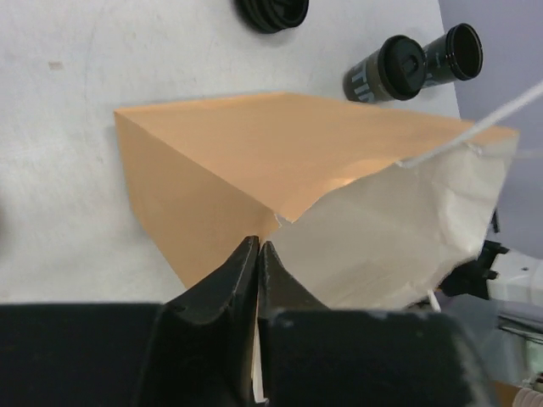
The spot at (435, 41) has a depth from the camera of 54.9 cm.
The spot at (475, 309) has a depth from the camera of 72.8 cm.
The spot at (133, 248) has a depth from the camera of 37.4 cm.
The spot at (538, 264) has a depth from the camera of 44.0 cm.
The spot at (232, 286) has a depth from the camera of 9.0 cm.
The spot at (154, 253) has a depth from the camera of 38.6 cm.
